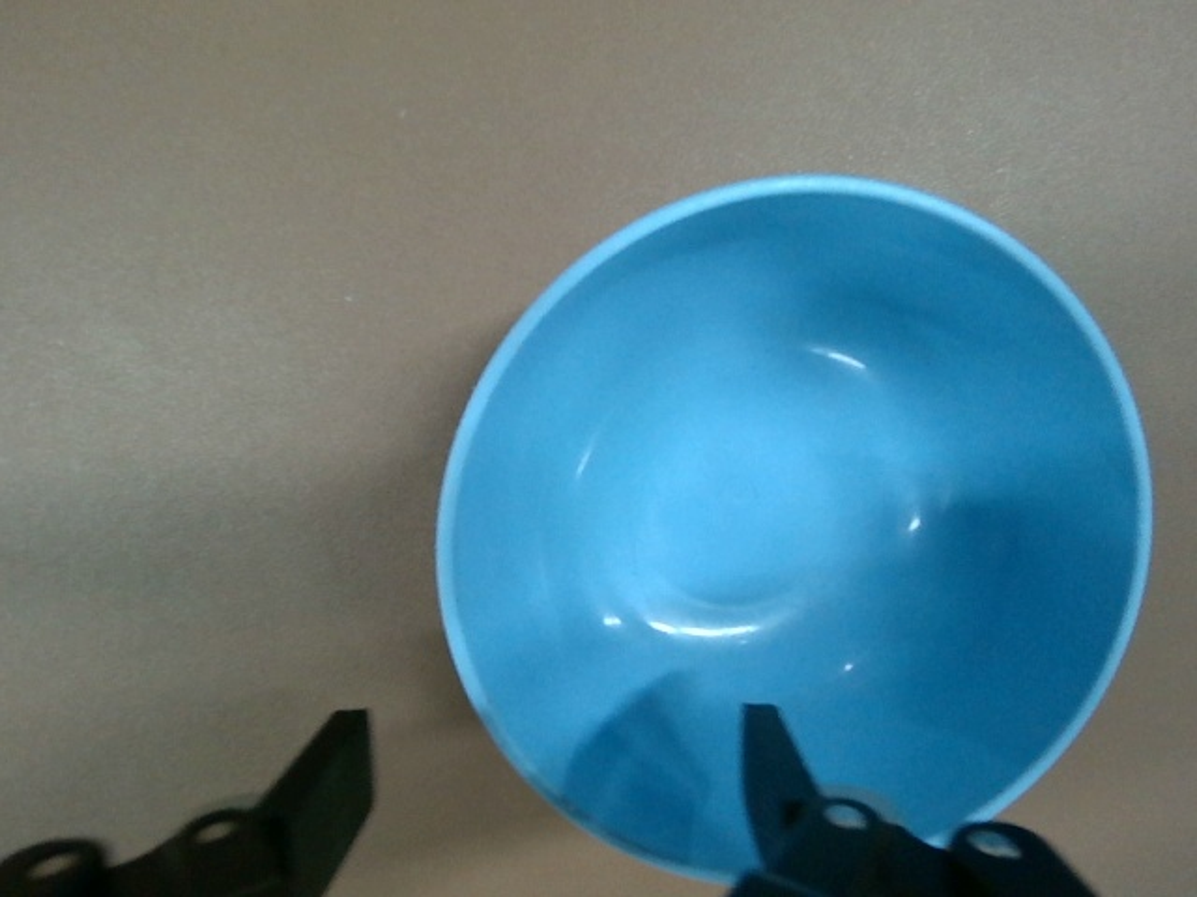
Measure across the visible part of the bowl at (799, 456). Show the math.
Real span ≈ 13.3 cm
Opposite edges: (439, 584), (1146, 456)
Span in pixels = √((1146 - 439)² + (584 - 456)²) = 718 px
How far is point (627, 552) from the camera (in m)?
0.17
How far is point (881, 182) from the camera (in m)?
0.18
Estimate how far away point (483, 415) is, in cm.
12.4
